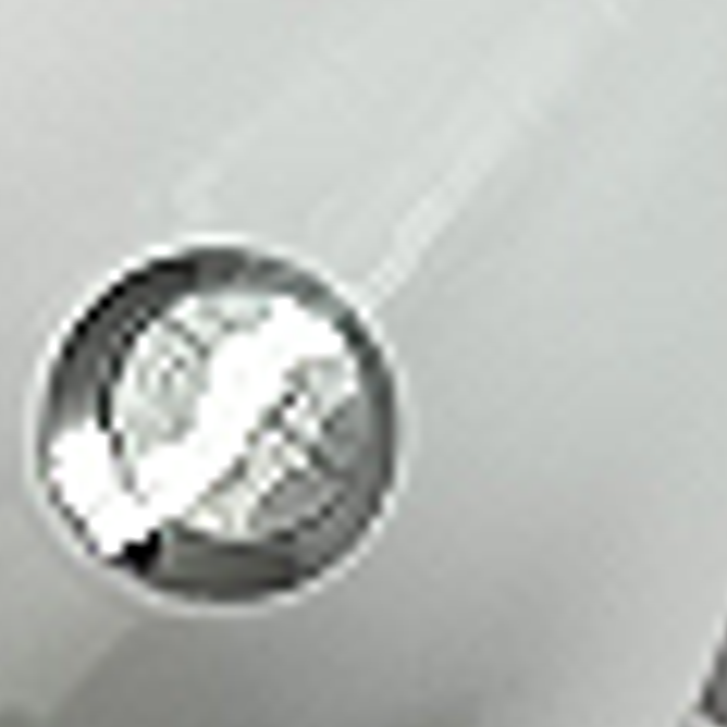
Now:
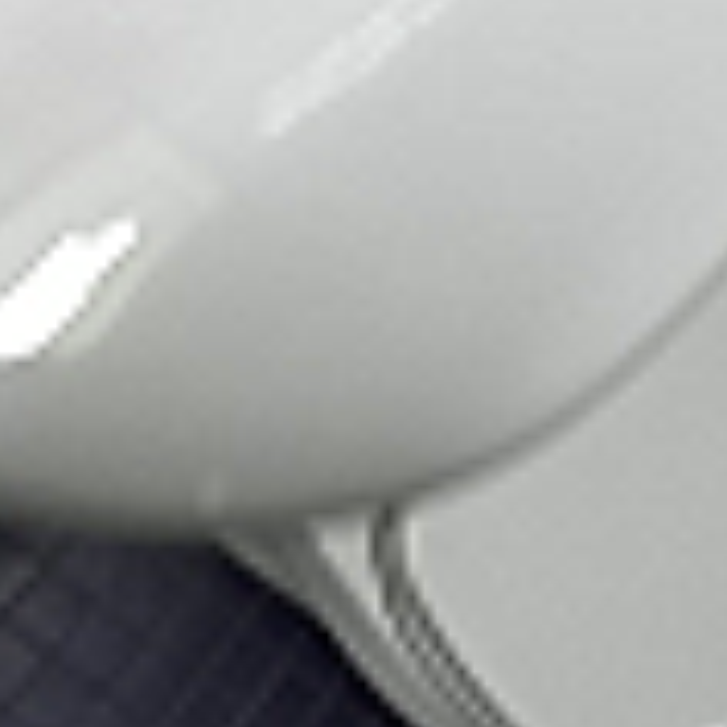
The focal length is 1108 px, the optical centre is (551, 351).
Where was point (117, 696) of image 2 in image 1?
out of view
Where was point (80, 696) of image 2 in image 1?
out of view
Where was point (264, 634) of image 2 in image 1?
out of view
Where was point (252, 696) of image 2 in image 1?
out of view
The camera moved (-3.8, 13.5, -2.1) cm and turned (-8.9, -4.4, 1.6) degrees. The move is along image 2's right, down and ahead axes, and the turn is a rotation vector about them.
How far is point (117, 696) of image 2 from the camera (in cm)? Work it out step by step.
Same point in image 1: out of view, so can't triangulate
Depth by eye ≈ 91.0 cm
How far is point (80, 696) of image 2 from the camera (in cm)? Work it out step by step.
Same point in image 1: out of view, so can't triangulate
Depth by eye ≈ 89.7 cm
